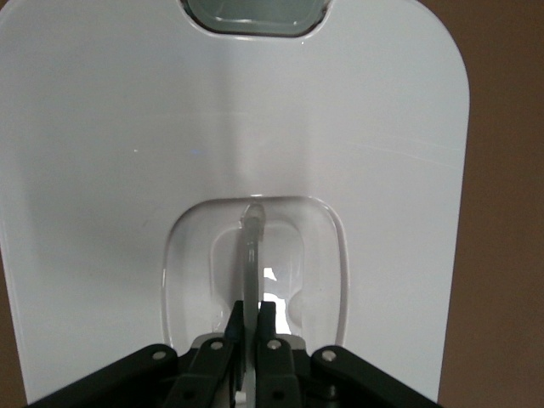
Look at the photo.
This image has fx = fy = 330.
Say the depth of the spot at pixel 421,74. I need it in centimetres.

17.2

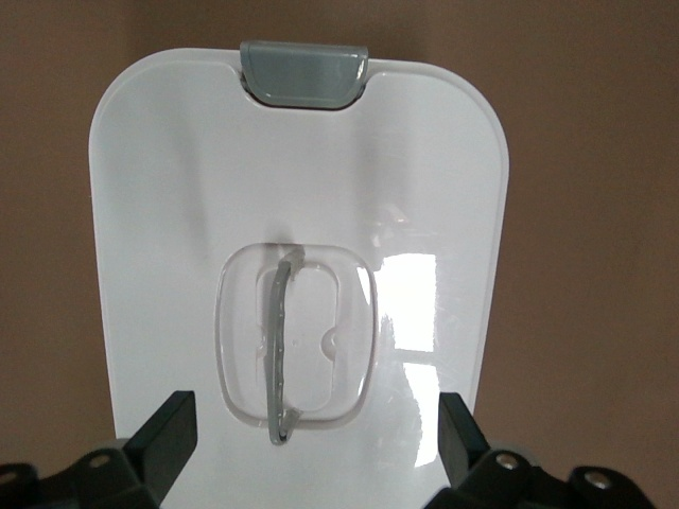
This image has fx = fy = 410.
Say the depth of the spot at pixel 603,267. I need it in centimetres.

40.1

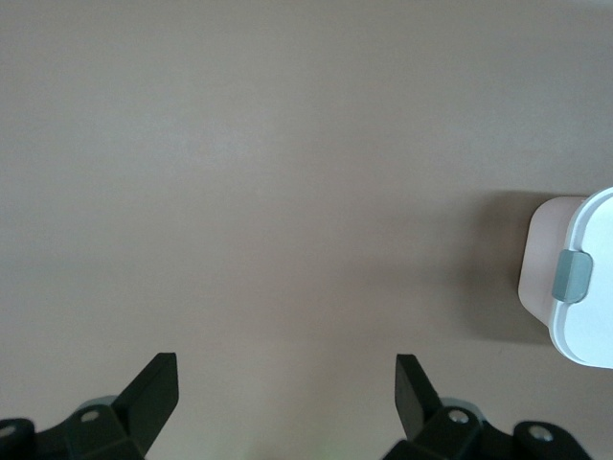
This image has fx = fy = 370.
Say the depth of the spot at pixel 450,126. I need it in centimetres.

57.6

